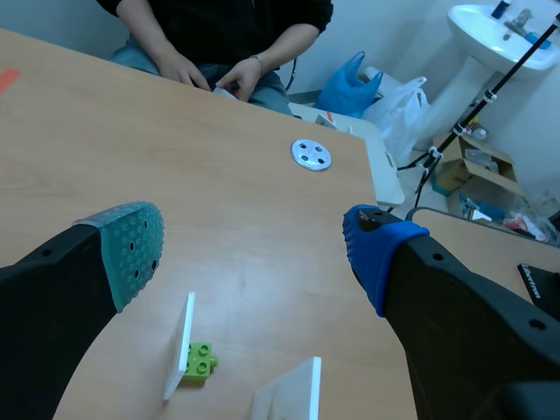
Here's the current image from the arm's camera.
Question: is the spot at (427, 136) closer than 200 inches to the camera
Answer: yes

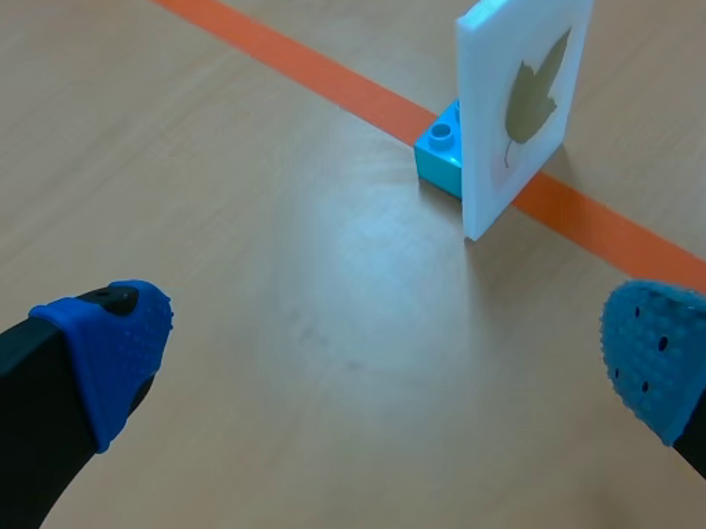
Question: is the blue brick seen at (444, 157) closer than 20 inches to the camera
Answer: yes

